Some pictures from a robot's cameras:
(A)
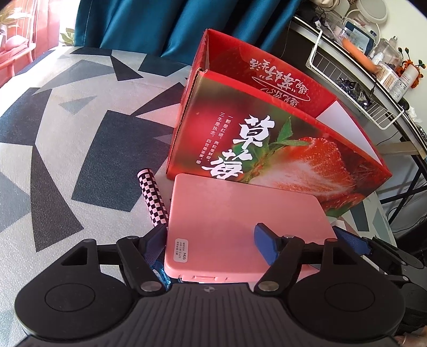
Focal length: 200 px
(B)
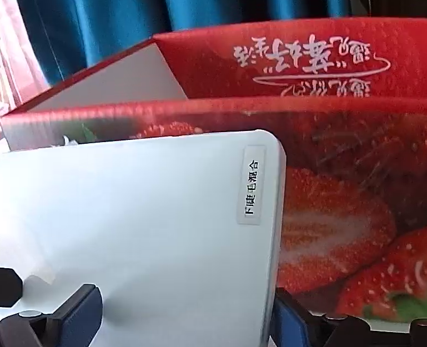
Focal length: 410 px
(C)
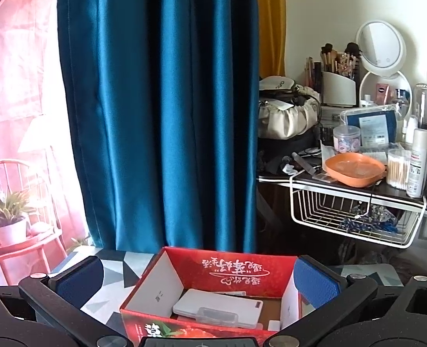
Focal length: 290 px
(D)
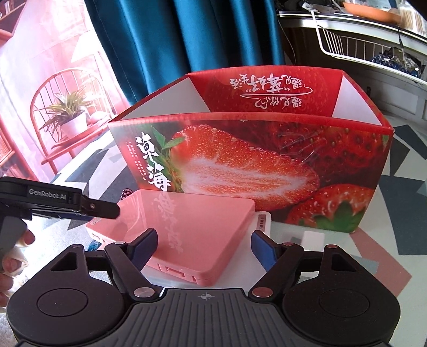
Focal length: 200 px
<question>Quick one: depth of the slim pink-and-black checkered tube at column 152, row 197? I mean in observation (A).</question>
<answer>The slim pink-and-black checkered tube at column 152, row 197 sits about 181 millimeters away.</answer>
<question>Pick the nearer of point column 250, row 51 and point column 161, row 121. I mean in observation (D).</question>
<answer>It's point column 161, row 121.</answer>
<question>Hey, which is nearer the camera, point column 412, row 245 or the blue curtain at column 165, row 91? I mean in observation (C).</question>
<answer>The blue curtain at column 165, row 91 is the nearer one.</answer>
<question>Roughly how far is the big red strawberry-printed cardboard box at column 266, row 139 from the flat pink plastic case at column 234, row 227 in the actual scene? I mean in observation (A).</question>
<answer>Around 78 millimeters, point to point.</answer>
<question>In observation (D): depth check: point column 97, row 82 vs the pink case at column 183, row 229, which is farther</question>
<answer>Point column 97, row 82 is more distant.</answer>
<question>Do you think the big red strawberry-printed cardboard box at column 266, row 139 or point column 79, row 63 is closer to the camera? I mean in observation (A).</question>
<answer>I'd say the big red strawberry-printed cardboard box at column 266, row 139.</answer>
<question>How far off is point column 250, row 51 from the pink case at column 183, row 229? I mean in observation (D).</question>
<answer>456 millimeters</answer>
